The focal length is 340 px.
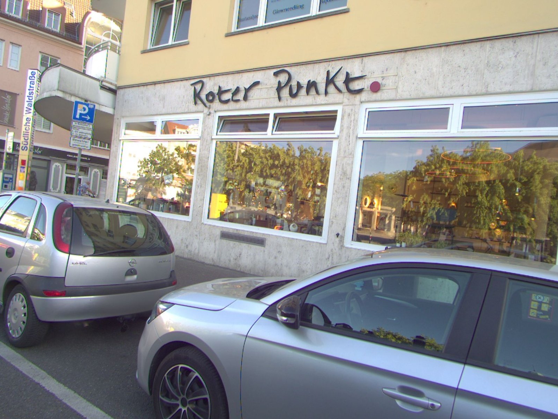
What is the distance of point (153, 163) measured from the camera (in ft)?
37.0

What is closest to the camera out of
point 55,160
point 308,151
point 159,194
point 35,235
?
point 35,235

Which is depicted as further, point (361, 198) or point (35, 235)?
point (361, 198)

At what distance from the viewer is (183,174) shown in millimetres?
15835

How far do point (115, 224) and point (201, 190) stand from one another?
151 inches

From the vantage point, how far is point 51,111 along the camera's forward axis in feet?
36.4

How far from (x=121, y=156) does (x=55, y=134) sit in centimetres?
1815

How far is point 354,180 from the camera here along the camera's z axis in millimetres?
6427

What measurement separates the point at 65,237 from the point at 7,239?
76cm

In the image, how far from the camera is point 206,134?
27.4ft

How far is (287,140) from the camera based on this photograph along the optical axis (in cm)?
720

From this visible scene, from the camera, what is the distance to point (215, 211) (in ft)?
28.1

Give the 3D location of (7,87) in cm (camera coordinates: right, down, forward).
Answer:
(-1744, -753, 2257)

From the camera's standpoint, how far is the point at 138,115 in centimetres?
980

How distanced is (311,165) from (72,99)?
7.59 metres

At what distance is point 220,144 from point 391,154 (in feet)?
19.4

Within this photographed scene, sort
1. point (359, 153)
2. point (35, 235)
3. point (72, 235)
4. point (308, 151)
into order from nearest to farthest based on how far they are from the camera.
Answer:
point (72, 235), point (35, 235), point (359, 153), point (308, 151)

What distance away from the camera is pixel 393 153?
449 inches

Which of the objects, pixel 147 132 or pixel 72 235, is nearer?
pixel 72 235

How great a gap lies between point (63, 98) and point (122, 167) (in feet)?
7.23

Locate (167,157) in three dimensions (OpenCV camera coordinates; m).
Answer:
(-3.76, -1.66, 11.69)

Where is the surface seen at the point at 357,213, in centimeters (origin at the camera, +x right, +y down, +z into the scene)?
(148, 7, 648)

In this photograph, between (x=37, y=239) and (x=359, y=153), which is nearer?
(x=37, y=239)
